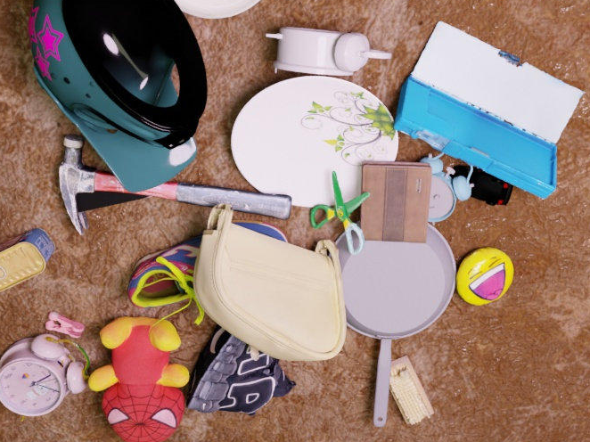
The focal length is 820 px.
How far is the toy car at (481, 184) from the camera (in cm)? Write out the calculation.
Edge pixels: (452, 168), (510, 196)
Real size across the view ~ 9.4 cm
Size in the image = sqrt((510 - 452)**2 + (196 - 168)**2) = 64 px
Distance = focal length * real size / size in the image = 820 * 9.4 / 64 = 120.4 cm
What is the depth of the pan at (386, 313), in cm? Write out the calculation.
Edge pixels: (361, 249), (384, 425)
Real size across the view ~ 27.1 cm
Size in the image = sqrt((384 - 361)**2 + (425 - 249)**2) = 177 px
Distance = focal length * real size / size in the image = 820 * 27.1 / 177 = 125.5 cm
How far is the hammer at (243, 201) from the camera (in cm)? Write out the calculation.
Edge pixels: (64, 152), (289, 216)
Real size across the view ~ 33.4 cm
Size in the image = sqrt((289 - 64)**2 + (216 - 152)**2) = 234 px
Distance = focal length * real size / size in the image = 820 * 33.4 / 234 = 117.0 cm
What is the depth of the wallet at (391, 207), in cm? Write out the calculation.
Edge pixels: (396, 161), (396, 242)
Real size across the view ~ 11.4 cm
Size in the image = 242 - 161 = 81 px
Distance = focal length * real size / size in the image = 820 * 11.4 / 81 = 115.4 cm
